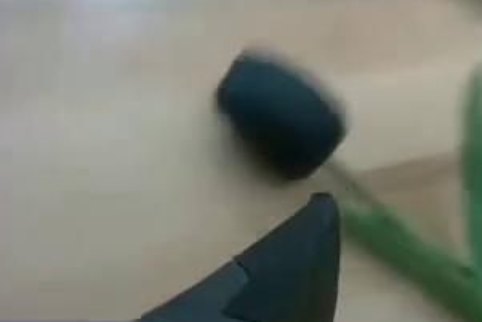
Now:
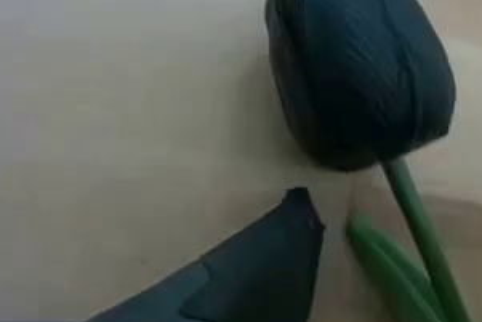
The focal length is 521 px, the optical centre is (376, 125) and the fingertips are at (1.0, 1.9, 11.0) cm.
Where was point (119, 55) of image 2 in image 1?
[137, 167]
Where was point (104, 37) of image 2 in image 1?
[124, 160]
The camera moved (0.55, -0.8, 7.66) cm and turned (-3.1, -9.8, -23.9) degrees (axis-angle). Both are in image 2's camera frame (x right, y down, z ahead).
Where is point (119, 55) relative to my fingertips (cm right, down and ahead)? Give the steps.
Match in image 1: (137, 167)
Lens distortion: small
Without the rotation = (137, 167) rotated by (3.1, 9.8, 23.9) degrees = (244, 61)
Disparity in x = 244 − 119 = 125 px
Pixels from centre = 244 − 376 = -132 px
Depth = (focal length × move right − pixels from centre × move ahead) ÷ disparity = (521 × 0.55 − (-132) × 7.66) ÷ 125 = (286.55 − (-1011.12)) ÷ 125 = 1297.67 ÷ 125 = 10.4 cm
Right of the camera = (x − centre x) × depth ÷ focal length = (119 − 376) × 10.4 ÷ 521 = -5.1 cm
Down from the camera = (y − centre y) × depth ÷ focal length = (55 − 125) × 10.4 ÷ 521 = -1.4 cm
From the fingertips = (right, down, depth) − fingertips = (-5.1, -1.4, 10.4) − (1.0, 1.9, 11.0) = (-6.1, -3.3, -0.6) cm
If I closed now, would that point be between the fingertips? no
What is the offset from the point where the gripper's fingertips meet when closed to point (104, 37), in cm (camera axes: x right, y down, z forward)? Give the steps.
Match in image 1: (124, 160)
Lens distortion: small
Without the rotation = (124, 160) rotated by (3.1, 9.8, 23.9) degrees = (236, 50)
Disparity in x = 236 − 104 = 132 px
Pixels from centre = 236 − 376 = -140 px
Depth = (focal length × move right − pixels from centre × move ahead) ÷ disparity = (521 × 0.55 − (-140) × 7.66) ÷ 132 = (286.55 − (-1072.4)) ÷ 132 = 1358.95 ÷ 132 = 10.3 cm
Right of the camera = (x − centre x) × depth ÷ focal length = (104 − 376) × 10.3 ÷ 521 = -5.4 cm
Down from the camera = (y − centre y) × depth ÷ focal length = (37 − 125) × 10.3 ÷ 521 = -1.7 cm
From the fingertips = (right, down, depth) − fingertips = (-5.4, -1.7, 10.3) − (1.0, 1.9, 11.0) = (-6.4, -3.6, -0.7) cm
If I closed now, would that point be between the fingertips? no
